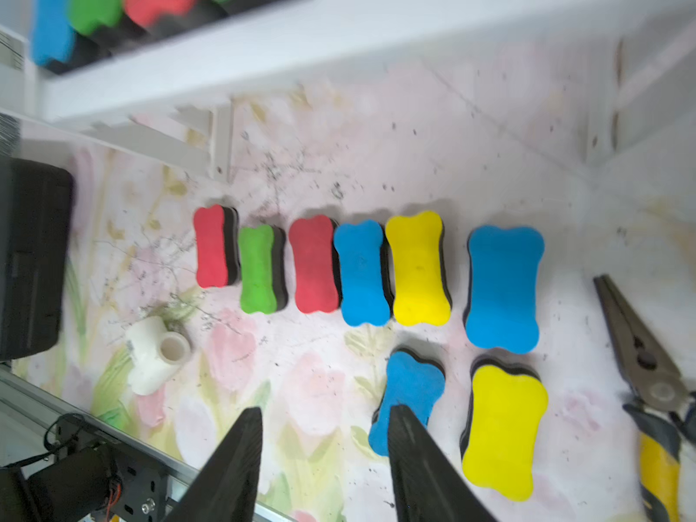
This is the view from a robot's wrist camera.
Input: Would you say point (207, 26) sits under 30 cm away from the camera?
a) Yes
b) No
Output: a
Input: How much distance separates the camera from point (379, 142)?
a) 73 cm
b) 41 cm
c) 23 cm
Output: c
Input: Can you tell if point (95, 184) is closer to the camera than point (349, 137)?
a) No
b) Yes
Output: a
